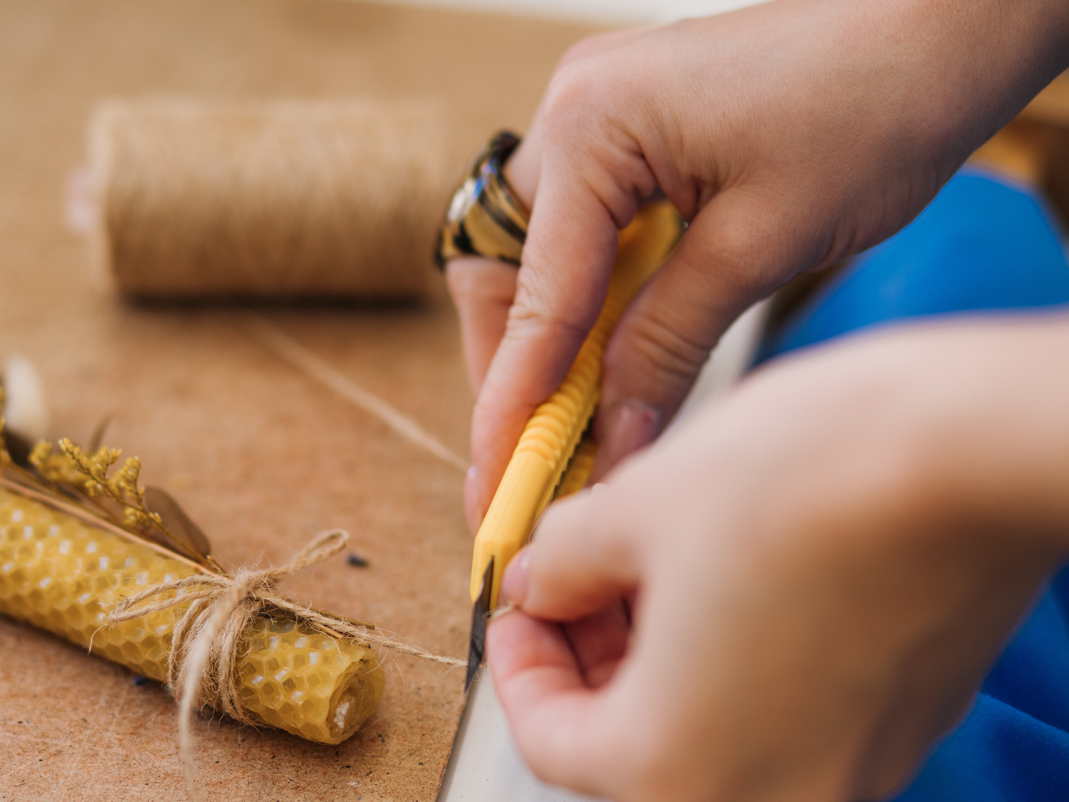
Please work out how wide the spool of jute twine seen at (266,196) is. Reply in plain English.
Close to 0.053 m.
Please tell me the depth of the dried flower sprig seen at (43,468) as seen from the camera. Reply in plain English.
That's 0.261 m.
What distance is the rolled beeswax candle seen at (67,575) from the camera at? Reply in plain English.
That's 0.249 m.
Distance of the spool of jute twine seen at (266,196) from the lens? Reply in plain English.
Around 0.335 m.
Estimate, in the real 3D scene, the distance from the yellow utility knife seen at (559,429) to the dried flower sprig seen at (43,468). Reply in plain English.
Best guess: 0.107 m.
